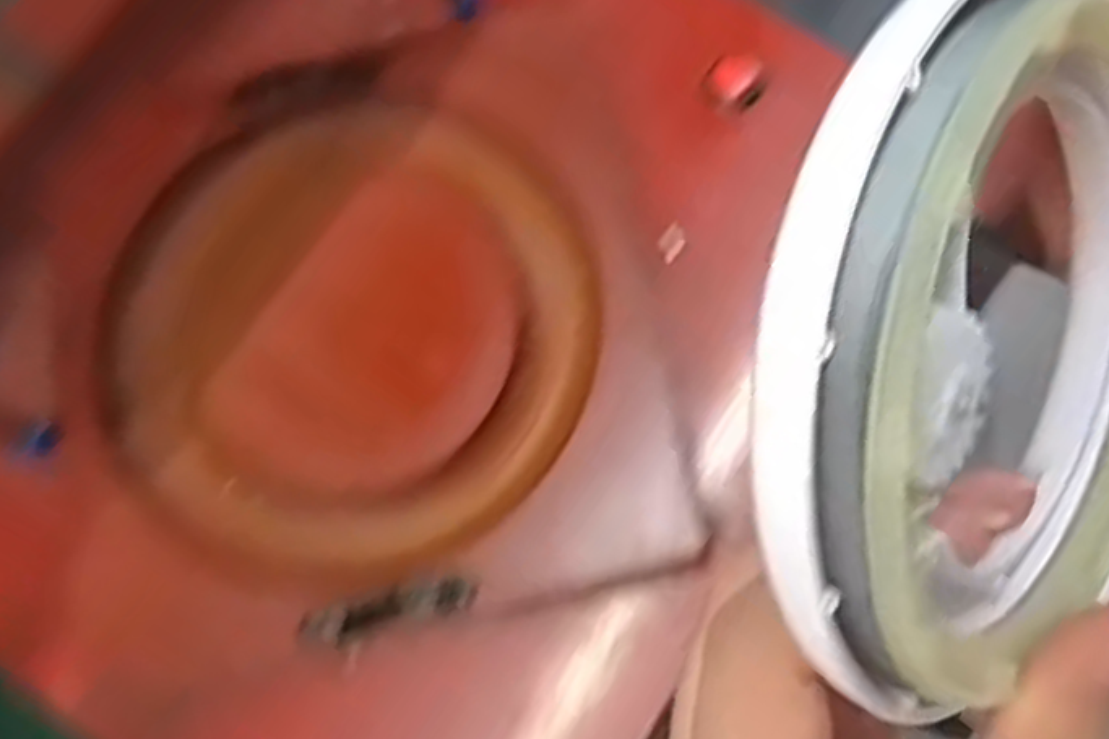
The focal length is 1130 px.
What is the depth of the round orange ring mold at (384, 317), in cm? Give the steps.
Edges: (99, 350), (603, 350)
Real size ≈ 13.9 cm
Size in the image = 603 - 99 = 504 px
Distance = focal length · real size / size in the image = 1130 · 13.9 / 504 = 31.2 cm
